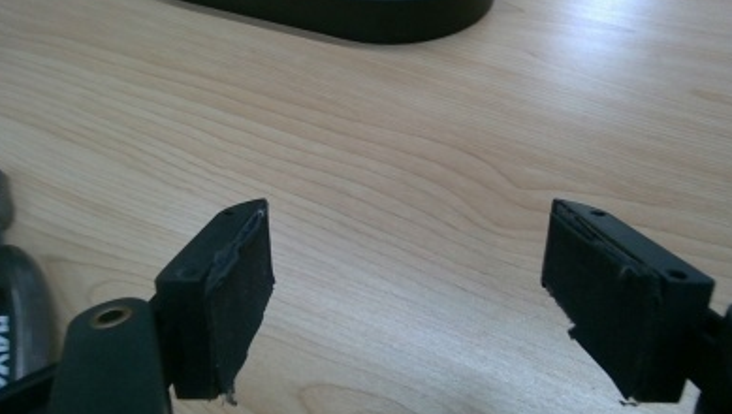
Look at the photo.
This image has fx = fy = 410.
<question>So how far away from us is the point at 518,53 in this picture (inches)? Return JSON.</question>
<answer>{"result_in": 9.9}</answer>
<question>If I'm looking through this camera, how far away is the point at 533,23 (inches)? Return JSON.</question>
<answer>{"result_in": 10.7}</answer>
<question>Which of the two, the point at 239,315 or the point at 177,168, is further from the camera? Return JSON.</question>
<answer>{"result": "point at 177,168"}</answer>
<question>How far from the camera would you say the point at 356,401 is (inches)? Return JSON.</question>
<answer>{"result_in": 5.5}</answer>
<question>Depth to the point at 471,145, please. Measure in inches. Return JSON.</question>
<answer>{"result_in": 8.1}</answer>
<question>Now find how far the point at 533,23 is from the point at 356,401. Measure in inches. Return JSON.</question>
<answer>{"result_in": 10.2}</answer>
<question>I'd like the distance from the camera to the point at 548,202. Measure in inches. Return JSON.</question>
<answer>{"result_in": 7.2}</answer>
